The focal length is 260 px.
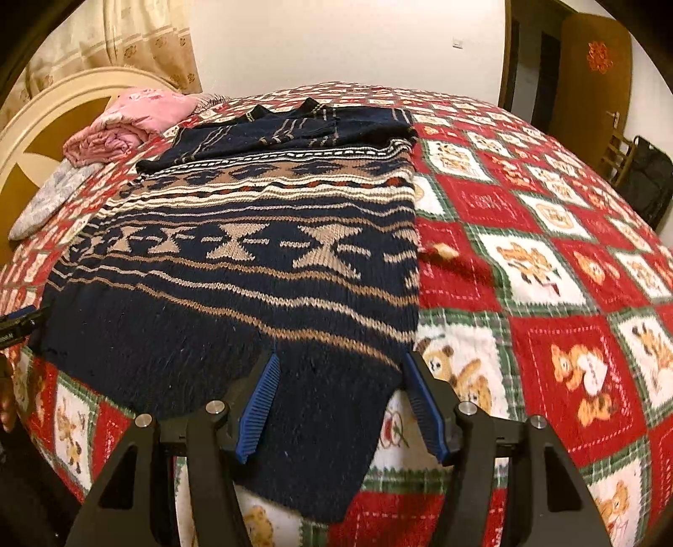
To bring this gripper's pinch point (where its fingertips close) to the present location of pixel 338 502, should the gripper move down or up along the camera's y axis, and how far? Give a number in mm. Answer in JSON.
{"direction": "down", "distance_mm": 50}

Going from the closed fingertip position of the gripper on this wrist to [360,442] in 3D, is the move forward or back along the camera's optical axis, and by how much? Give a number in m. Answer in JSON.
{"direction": "back", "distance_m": 0.034}

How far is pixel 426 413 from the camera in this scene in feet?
0.261

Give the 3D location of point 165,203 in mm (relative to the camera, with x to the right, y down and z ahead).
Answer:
(-209, -101, 245)

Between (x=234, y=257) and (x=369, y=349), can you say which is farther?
(x=234, y=257)

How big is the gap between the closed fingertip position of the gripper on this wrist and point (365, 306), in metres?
0.030

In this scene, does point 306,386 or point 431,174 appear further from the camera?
point 431,174

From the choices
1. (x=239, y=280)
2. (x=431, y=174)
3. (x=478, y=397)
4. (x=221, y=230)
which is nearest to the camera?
(x=478, y=397)

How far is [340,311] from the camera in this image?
0.443 ft

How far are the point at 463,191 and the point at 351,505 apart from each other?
0.896 ft

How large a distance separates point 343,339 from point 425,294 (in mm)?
56

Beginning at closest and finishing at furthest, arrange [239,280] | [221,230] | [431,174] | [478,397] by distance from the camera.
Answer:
[478,397], [239,280], [221,230], [431,174]

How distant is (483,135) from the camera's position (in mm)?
396

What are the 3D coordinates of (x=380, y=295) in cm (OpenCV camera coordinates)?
(2.2, 0.4, 14.0)

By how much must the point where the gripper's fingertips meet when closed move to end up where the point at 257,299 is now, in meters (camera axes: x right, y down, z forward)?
(-0.049, -0.030, 0.017)

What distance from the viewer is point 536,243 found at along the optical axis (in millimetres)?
174

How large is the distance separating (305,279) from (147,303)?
0.120m

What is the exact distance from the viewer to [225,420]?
0.226 ft

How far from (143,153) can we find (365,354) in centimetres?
80.4

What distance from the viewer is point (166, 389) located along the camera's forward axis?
111mm

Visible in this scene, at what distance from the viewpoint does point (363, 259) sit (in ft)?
0.519

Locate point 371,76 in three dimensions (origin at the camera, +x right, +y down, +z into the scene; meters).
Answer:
(0.242, -1.647, 1.496)

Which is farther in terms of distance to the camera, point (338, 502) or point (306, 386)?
point (306, 386)

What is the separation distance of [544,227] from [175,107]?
50.93 inches

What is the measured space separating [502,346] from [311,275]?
117 millimetres

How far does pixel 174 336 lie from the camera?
132 mm

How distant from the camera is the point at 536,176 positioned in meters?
0.292
